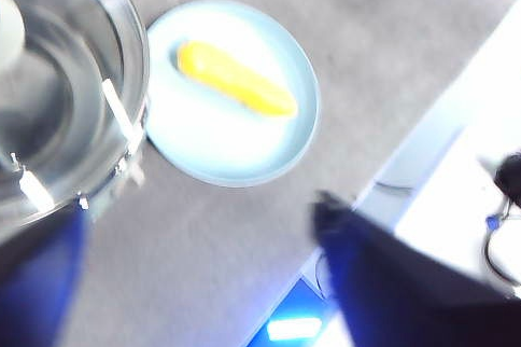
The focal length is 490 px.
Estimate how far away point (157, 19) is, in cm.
52.4
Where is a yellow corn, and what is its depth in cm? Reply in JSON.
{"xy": [236, 77], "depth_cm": 49.1}
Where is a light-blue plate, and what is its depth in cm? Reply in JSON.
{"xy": [203, 140], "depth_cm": 48.8}
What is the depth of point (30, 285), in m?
0.08
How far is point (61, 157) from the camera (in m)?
0.40
